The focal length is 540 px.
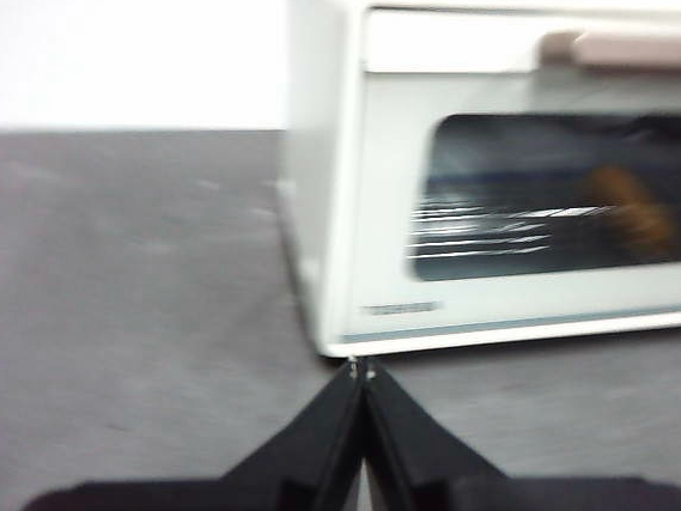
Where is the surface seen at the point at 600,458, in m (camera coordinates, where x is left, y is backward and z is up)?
(-0.134, -0.275, -0.105)

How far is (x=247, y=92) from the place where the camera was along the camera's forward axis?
26.37 inches

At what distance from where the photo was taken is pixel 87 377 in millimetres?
300

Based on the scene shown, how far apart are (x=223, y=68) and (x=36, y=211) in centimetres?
28.6

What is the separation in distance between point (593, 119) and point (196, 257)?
287 mm

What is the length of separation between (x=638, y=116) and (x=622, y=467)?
174 mm

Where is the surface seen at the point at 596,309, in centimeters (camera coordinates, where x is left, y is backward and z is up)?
(-15.3, -32.0, -3.2)

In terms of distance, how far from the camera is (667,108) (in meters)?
0.250

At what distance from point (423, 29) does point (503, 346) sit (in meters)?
0.213

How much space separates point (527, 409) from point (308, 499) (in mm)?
264

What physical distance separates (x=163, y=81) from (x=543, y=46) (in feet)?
1.729

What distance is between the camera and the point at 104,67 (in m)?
0.629

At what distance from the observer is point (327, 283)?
0.892ft

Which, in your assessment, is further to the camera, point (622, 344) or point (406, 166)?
point (622, 344)

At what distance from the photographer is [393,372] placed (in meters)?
0.321

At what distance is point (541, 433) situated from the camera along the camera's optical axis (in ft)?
0.943

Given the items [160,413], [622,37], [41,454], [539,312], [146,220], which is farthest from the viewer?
[146,220]

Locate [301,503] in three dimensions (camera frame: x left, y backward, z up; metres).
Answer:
(0.005, -0.065, -0.030)

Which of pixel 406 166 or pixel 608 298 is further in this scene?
pixel 608 298

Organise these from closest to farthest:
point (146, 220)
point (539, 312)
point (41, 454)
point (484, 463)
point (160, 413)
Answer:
point (484, 463)
point (41, 454)
point (160, 413)
point (539, 312)
point (146, 220)

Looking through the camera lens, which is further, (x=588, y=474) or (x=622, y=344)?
(x=622, y=344)

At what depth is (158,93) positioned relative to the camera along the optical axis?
0.654m

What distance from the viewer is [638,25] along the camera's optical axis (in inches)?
8.98
